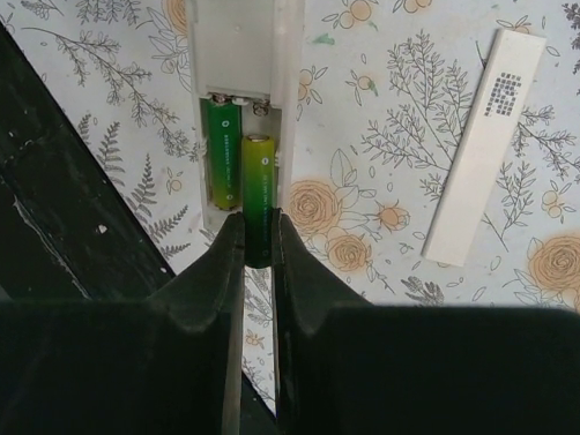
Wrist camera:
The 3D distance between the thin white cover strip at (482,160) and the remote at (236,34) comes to 0.220 m.
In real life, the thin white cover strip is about 0.150 m long.
